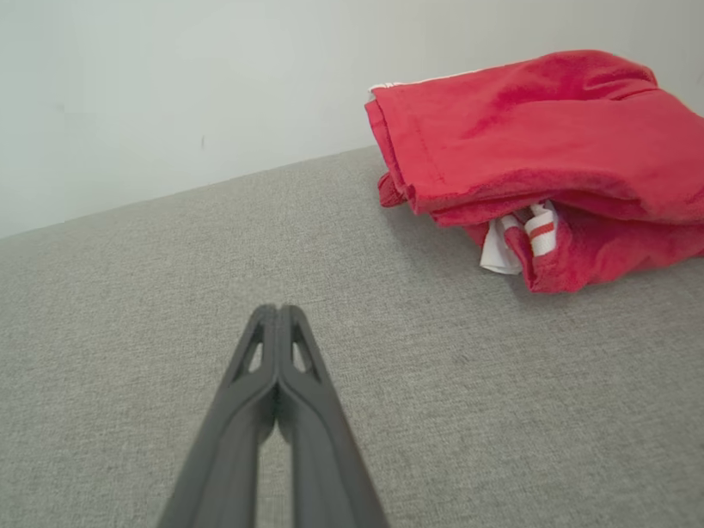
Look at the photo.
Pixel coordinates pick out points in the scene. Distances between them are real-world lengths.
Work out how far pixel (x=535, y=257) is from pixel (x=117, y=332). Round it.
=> 22cm
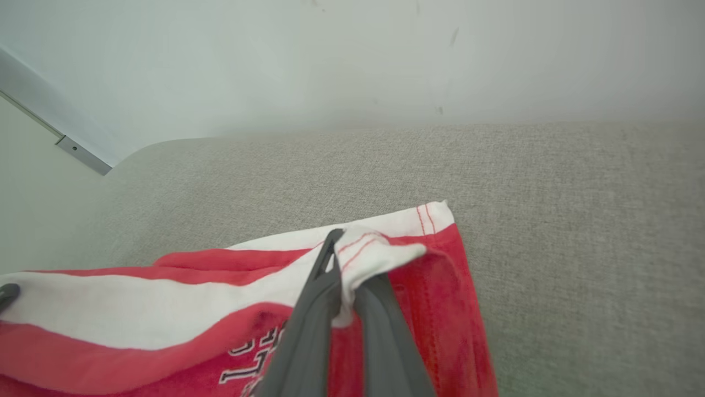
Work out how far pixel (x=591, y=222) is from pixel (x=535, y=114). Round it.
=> 22cm
